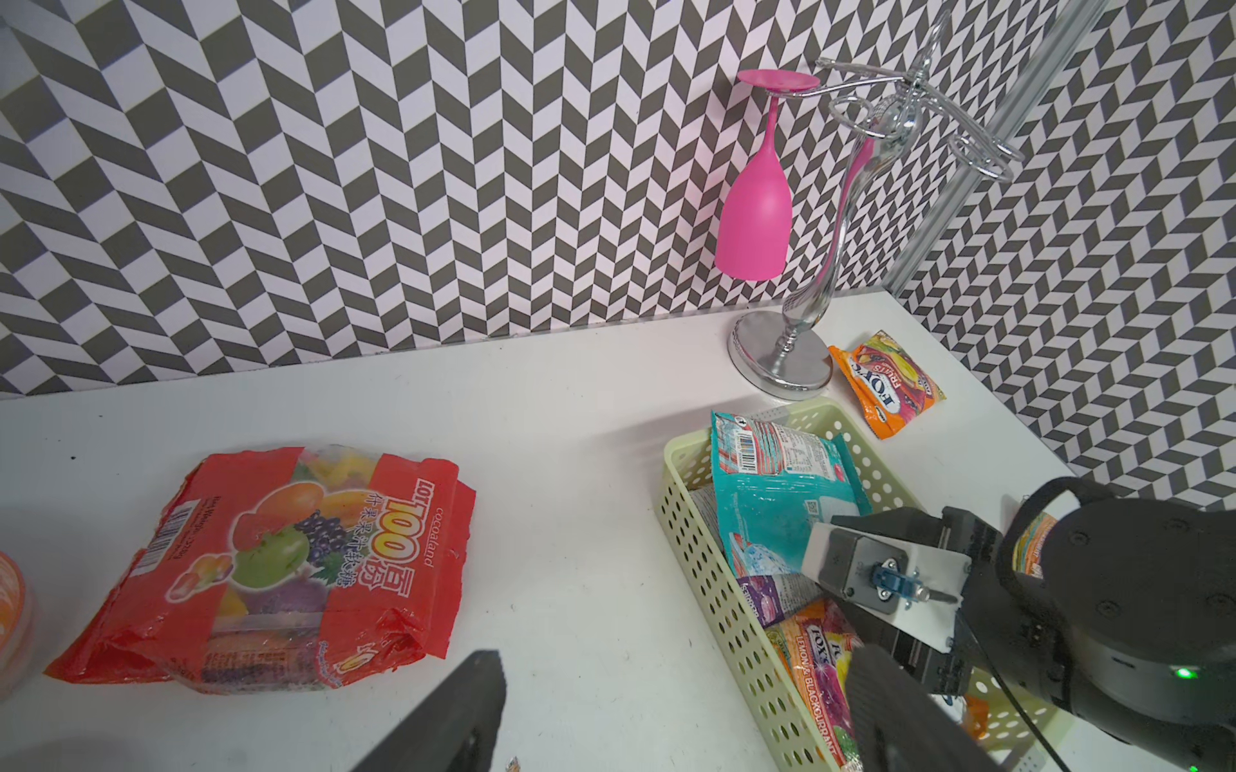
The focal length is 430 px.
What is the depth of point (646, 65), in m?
0.385
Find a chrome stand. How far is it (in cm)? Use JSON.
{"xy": [779, 355], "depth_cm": 59.1}
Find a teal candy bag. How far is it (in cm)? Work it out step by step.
Location: (787, 484)
Edge pixels: (785, 426), (800, 569)
Size in pixels = √((800 - 785)² + (569 - 426)²) = 144 px
True size ≈ 12.2 cm
Distance from the camera = focal length · true size / size in pixels = 430 · 12.2 / 144 = 36.4 cm
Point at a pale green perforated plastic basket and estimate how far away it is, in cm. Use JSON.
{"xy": [727, 620], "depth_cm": 32.8}
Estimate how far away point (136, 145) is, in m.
0.289
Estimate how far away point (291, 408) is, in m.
0.404
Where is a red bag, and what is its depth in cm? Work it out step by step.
Location: (290, 583)
Edge pixels: (255, 451), (264, 690)
Size in pixels = √((264 - 255)² + (690 - 451)²) = 239 px
True size ≈ 15.9 cm
Distance from the camera = focal length · true size / size in pixels = 430 · 15.9 / 239 = 28.6 cm
